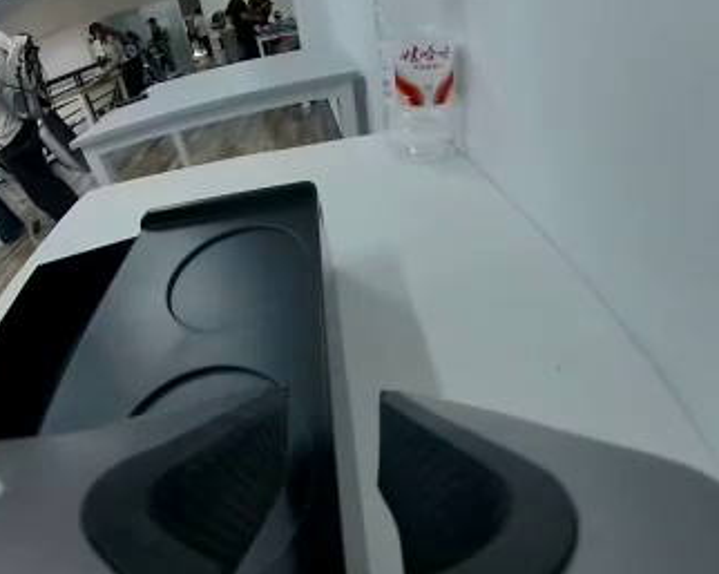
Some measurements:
**Question:** Could you estimate how far the box near x=206, y=311 is from the camera, in millimeters?
**Answer:** 162 mm

**Question:** Less than 97 mm between the lens and the point at x=507, y=27? (yes/no)
**Answer:** no

**Question:** Between the point at x=463, y=378 and the point at x=206, y=371, which is further from where the shot was taken?
**Answer:** the point at x=463, y=378

